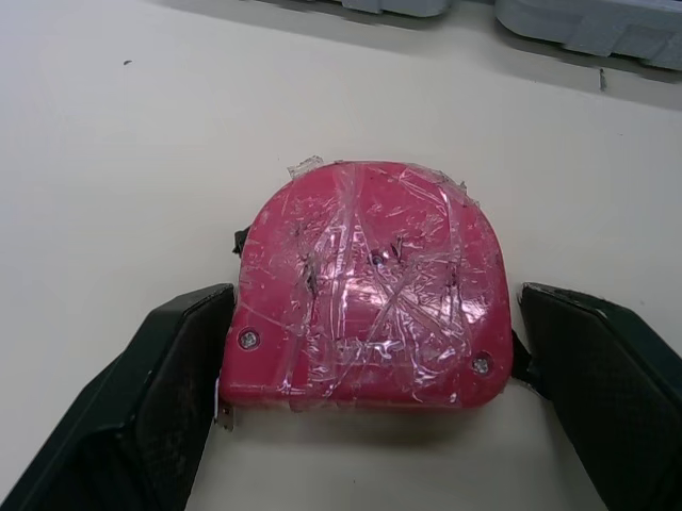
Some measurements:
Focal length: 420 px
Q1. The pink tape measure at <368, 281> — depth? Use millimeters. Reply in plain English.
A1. The depth is 81 millimeters.

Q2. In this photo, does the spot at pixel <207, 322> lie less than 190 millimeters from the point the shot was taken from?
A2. yes

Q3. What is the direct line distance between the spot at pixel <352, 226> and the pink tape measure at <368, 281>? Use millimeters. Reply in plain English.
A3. Straight line: 13 millimeters.

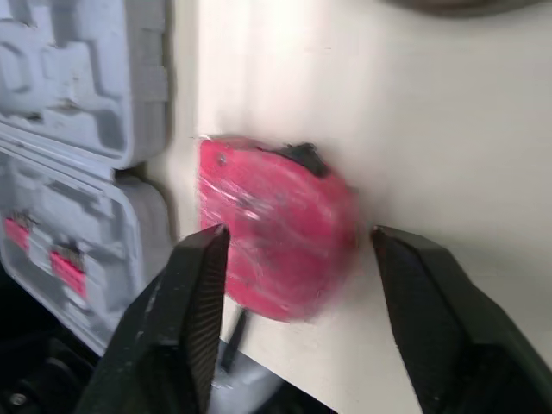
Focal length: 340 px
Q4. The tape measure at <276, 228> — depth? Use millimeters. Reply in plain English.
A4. The depth is 103 millimeters.

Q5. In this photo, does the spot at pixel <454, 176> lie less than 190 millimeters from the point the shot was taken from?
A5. yes

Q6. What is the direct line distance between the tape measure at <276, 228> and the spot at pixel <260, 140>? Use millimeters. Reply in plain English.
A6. Straight line: 35 millimeters.

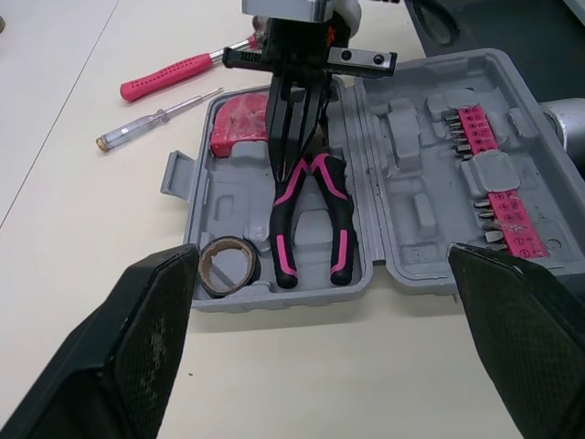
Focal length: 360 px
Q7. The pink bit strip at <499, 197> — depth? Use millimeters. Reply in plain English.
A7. The depth is 215 millimeters.

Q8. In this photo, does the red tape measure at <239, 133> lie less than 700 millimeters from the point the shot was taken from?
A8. yes

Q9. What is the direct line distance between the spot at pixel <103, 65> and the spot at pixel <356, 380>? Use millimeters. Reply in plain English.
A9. Straight line: 449 millimeters.

